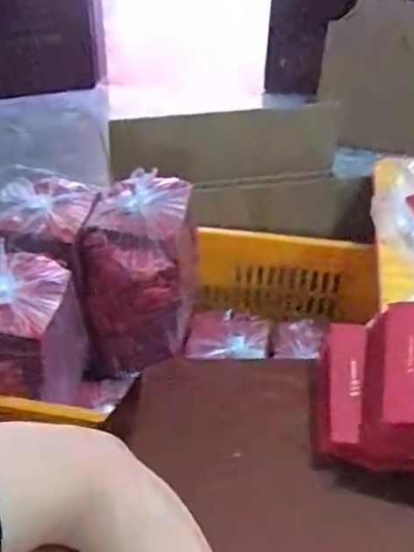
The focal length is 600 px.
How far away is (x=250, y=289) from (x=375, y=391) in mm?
647

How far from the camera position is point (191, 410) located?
62.3 centimetres

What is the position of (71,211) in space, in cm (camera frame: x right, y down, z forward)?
(-22.9, -10.7, 101.5)

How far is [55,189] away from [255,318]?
0.427 m

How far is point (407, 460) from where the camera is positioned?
525 millimetres

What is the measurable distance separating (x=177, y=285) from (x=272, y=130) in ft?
2.787

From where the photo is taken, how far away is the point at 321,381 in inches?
23.96

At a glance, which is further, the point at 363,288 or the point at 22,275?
the point at 363,288

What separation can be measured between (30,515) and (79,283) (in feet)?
2.101

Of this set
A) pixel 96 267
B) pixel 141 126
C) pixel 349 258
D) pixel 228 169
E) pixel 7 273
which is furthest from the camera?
pixel 228 169

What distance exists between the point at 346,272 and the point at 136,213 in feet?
1.392

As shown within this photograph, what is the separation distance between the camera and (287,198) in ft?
4.105

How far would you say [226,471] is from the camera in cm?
56.3

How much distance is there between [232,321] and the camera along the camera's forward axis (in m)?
1.132

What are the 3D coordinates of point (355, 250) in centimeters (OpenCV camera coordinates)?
(26.7, -4.3, 111.2)

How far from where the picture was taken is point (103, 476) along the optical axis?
33.8 centimetres

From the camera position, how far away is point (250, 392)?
629 mm

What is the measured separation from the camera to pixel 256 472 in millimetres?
556

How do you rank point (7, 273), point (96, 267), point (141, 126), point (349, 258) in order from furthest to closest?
point (141, 126) > point (349, 258) > point (96, 267) > point (7, 273)

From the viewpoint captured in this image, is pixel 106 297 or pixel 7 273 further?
pixel 106 297

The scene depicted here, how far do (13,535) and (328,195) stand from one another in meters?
1.006

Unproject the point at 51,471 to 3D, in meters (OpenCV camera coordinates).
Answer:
(-0.089, 0.112, 0.332)

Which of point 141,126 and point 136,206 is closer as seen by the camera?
point 136,206
